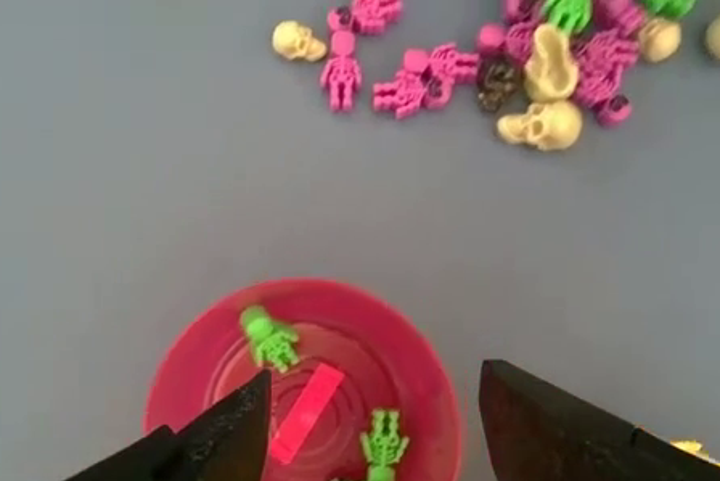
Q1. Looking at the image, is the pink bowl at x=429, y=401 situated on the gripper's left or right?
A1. From what I can see, right.

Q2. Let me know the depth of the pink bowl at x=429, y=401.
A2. 209 millimeters from the camera.

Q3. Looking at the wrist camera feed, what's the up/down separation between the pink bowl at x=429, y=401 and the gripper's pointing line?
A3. Around 56 millimeters down, I think.

